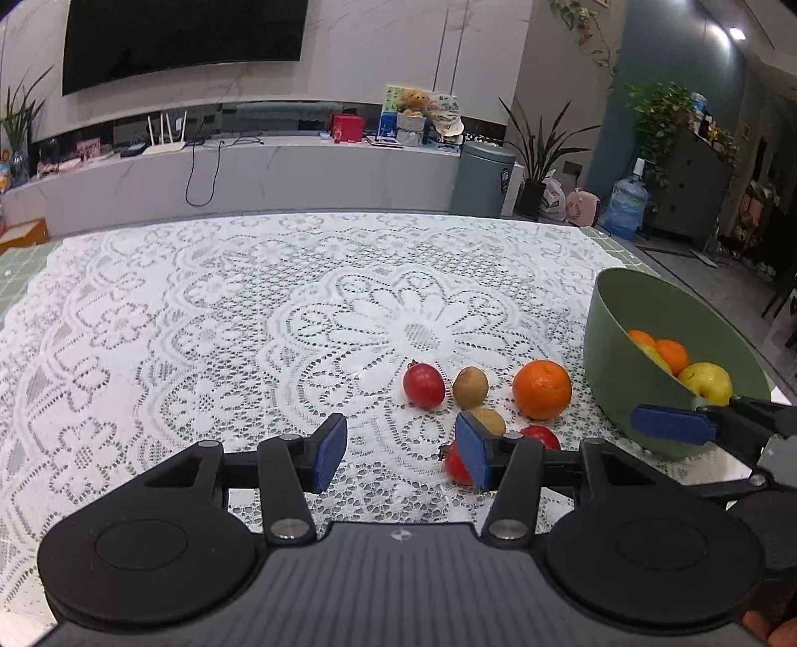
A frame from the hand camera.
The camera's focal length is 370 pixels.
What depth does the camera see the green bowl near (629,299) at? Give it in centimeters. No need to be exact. approx. 32 cm
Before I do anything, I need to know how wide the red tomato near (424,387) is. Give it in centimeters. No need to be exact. approx. 3 cm
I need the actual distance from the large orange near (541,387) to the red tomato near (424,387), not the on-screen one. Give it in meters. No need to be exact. approx. 0.08 m
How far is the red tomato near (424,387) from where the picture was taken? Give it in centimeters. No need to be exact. approx. 24 cm
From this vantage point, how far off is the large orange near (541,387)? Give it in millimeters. approx. 238 mm
